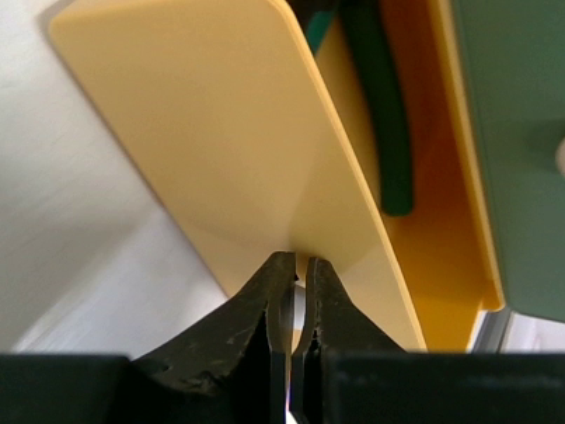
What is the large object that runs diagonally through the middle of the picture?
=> It is a yellow-orange, open container that looks like a drawer or box.
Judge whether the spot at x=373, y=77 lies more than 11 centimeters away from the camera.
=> yep
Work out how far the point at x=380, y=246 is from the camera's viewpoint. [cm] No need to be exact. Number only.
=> 13
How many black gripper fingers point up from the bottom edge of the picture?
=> Two
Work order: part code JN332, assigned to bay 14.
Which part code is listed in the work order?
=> The part code listed is JN332.
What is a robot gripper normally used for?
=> It is used for grasping, holding and moving objects.
